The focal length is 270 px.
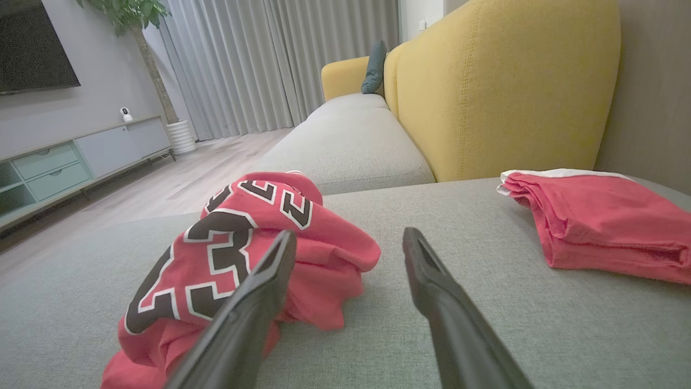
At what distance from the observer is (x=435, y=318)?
76 millimetres

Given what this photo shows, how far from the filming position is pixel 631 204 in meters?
0.254

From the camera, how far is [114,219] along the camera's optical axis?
1.654 metres

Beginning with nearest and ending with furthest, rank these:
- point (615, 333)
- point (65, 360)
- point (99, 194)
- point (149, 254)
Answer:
point (615, 333) < point (65, 360) < point (149, 254) < point (99, 194)

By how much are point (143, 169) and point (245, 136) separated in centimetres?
130.2

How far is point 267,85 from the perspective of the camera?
358.2cm

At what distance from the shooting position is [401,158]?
694 mm

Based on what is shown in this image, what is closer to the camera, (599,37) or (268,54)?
(599,37)

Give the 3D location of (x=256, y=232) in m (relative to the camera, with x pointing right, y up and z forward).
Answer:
(-0.060, -0.010, 0.178)

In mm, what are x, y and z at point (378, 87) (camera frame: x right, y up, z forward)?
(277, 1114, 2292)

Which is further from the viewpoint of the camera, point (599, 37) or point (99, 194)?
point (99, 194)

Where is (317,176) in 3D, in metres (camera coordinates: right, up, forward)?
(-0.074, 0.100, 0.675)

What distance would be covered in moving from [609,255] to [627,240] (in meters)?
0.017

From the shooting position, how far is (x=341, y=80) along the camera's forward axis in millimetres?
2672

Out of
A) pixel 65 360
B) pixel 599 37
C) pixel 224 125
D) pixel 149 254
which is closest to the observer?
pixel 65 360

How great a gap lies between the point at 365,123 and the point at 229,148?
2539mm

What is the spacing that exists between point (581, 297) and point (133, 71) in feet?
13.235

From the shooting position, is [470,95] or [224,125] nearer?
[470,95]

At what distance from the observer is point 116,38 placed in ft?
8.670

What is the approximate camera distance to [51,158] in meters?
1.768

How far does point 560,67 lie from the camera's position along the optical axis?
1.489ft

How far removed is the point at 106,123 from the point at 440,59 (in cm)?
322.9

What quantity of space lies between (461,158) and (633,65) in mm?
334
